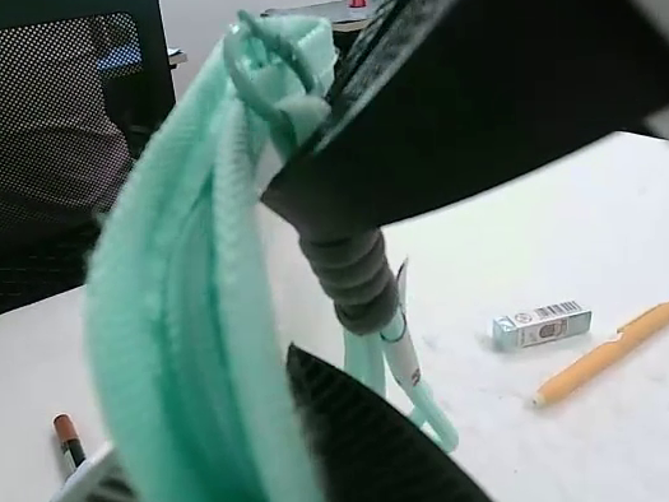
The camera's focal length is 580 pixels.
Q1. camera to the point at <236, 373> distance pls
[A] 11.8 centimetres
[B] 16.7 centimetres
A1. [A]

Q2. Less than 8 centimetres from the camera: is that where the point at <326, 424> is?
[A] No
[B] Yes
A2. [A]

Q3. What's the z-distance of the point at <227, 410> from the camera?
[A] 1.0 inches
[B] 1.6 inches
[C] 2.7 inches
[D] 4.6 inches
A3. [D]

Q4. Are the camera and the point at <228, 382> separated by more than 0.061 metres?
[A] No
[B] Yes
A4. [B]

